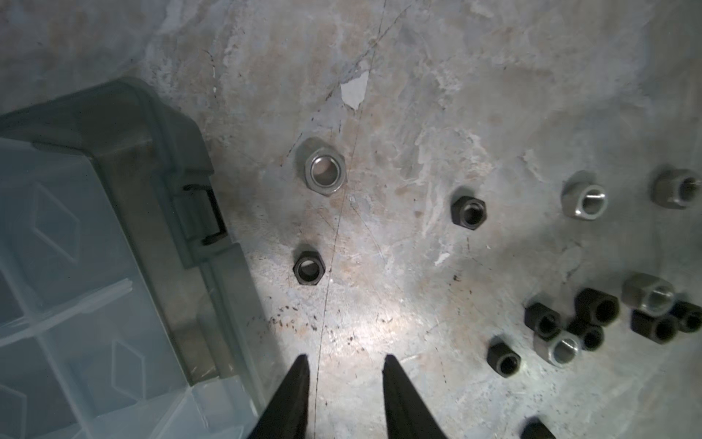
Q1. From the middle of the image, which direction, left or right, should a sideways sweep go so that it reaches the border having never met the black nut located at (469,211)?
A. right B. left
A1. B

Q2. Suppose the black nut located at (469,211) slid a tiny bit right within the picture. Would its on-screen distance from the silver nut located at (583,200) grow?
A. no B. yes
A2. A

